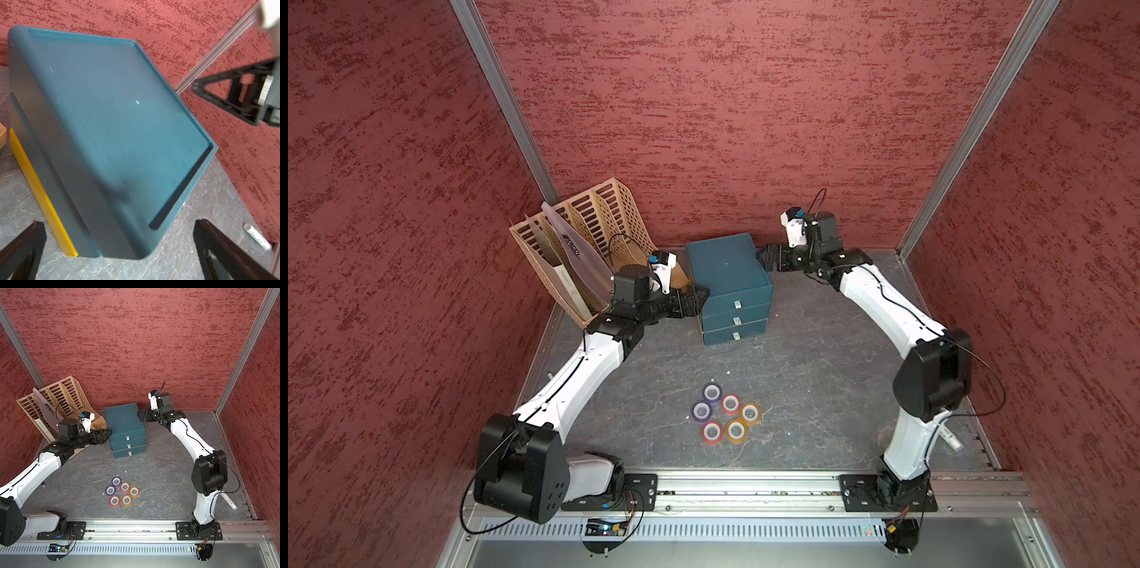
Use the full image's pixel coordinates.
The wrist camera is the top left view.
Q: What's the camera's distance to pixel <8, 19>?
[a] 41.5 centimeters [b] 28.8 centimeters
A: [b] 28.8 centimeters
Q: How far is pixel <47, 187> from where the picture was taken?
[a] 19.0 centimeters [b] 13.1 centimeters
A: [a] 19.0 centimeters
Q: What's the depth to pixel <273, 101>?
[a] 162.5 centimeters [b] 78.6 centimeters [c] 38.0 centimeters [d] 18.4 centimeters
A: [d] 18.4 centimeters
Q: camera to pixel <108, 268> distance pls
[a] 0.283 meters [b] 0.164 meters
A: [a] 0.283 meters
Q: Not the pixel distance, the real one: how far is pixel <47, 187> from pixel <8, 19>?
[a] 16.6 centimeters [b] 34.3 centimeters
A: [b] 34.3 centimeters
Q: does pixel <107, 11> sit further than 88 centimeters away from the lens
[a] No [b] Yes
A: [a] No
